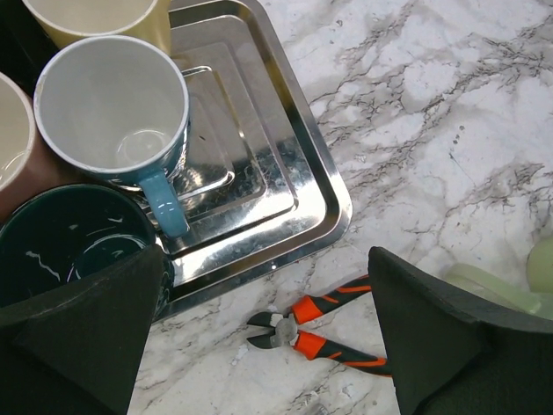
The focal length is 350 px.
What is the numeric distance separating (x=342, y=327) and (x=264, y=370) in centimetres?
7.5

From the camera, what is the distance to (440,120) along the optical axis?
352mm

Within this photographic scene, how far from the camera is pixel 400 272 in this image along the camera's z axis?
0.365 ft

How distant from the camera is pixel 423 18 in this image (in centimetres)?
37.3

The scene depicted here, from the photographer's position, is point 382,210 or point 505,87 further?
point 505,87

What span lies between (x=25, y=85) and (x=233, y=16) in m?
0.19

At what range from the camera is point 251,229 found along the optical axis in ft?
0.97

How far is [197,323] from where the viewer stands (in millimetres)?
276

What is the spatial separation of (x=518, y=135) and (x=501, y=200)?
7.8cm

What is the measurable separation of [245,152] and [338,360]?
0.630 ft

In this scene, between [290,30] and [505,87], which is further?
[505,87]

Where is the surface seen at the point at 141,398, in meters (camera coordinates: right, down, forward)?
(-0.103, 0.146, 0.260)

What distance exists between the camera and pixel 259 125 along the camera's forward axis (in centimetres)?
31.6

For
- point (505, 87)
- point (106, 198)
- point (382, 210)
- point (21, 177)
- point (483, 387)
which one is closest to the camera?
point (483, 387)

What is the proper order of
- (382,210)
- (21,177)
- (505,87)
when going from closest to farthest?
(21,177)
(382,210)
(505,87)

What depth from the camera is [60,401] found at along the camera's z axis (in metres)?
0.08

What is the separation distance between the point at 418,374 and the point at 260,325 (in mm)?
190

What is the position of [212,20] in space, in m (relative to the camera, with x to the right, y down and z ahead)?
(-0.061, -0.178, 0.328)

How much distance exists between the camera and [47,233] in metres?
0.22

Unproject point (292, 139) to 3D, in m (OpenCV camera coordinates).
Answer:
(0.015, -0.063, 0.318)

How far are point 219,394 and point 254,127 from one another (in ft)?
0.74

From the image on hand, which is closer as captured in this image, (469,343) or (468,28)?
(469,343)

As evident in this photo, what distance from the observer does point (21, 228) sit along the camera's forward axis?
0.20m
